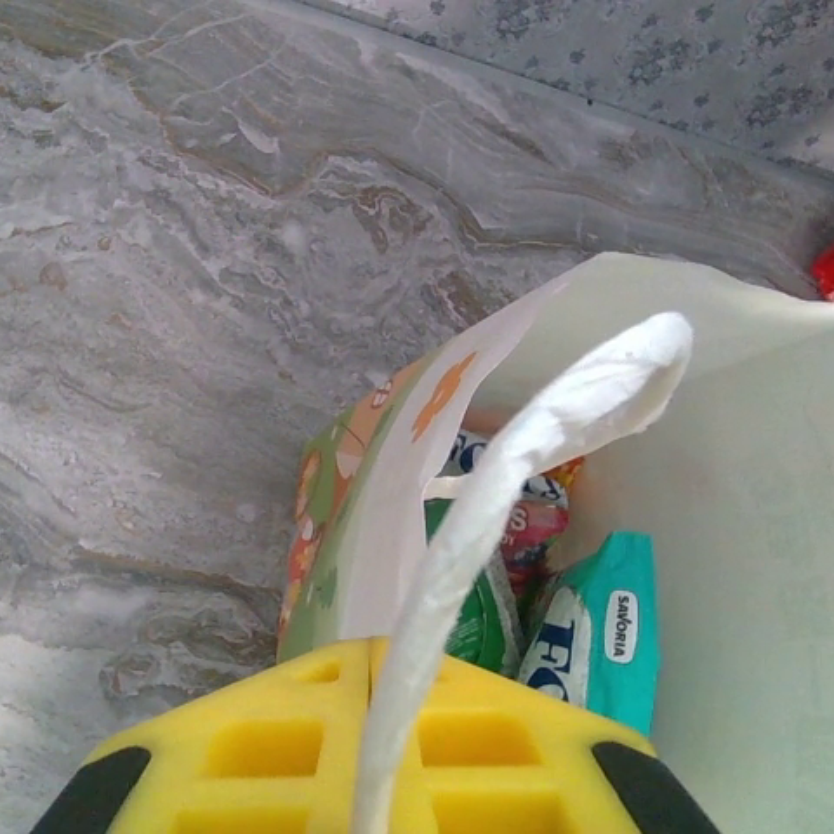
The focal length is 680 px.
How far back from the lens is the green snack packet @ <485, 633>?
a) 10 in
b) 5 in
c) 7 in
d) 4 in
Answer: a
